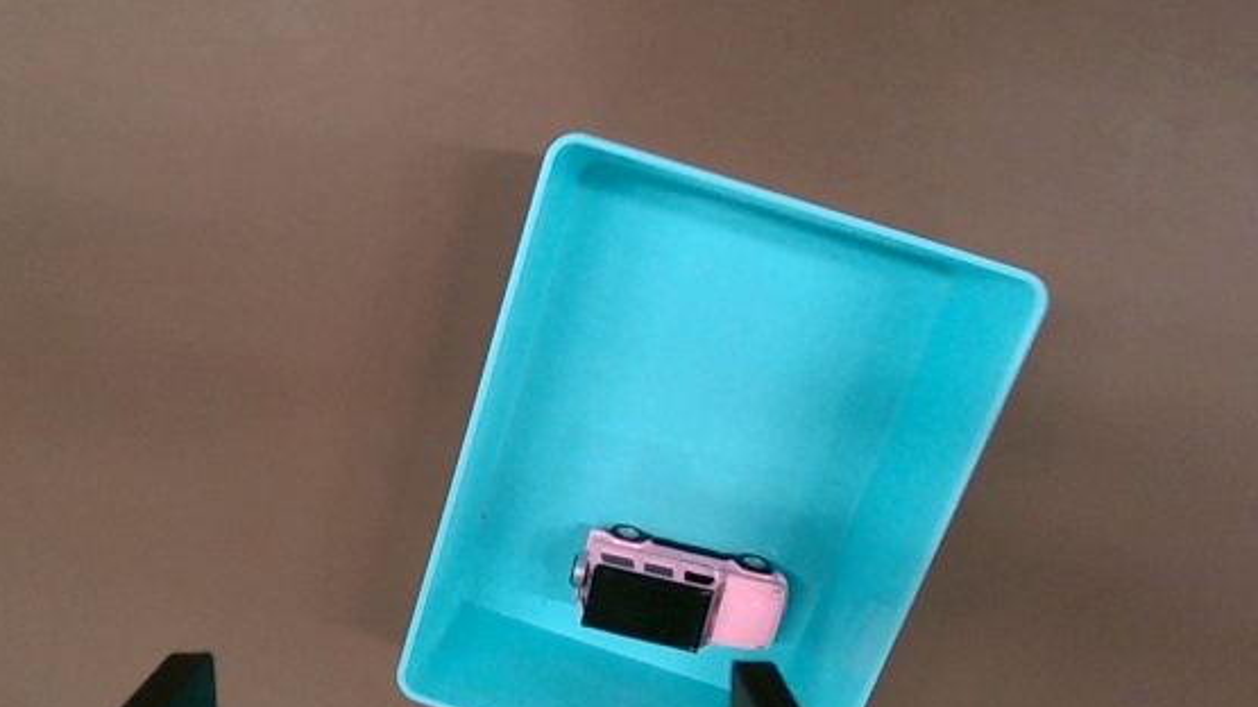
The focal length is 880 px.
the pink jeep toy seen at (651, 588) how wide
[A] 12 millimetres [B] 5 millimetres [C] 58 millimetres [D] 26 millimetres
C
longest dimension the pink jeep toy seen at (651, 588)
[A] 254 millimetres [B] 121 millimetres
B
How far back from the lens is the pink jeep toy seen at (651, 588)?
[A] 108 millimetres [B] 229 millimetres [C] 487 millimetres [D] 1034 millimetres
C
